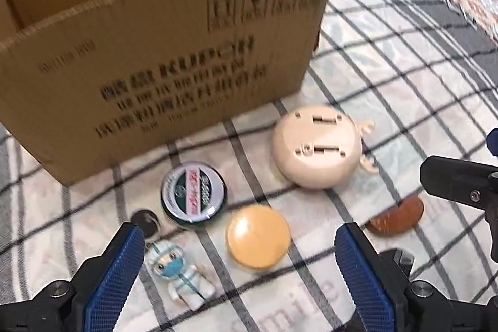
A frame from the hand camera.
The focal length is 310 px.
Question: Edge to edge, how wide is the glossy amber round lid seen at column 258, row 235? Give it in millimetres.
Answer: 39 millimetres

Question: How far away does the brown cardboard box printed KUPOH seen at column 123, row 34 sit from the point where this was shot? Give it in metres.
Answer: 0.142 metres

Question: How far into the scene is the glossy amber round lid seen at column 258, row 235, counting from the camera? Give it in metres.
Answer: 0.182 metres

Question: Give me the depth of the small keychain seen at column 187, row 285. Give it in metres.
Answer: 0.186 metres

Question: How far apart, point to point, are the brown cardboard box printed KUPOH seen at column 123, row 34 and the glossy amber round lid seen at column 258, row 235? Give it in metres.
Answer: 0.137 metres

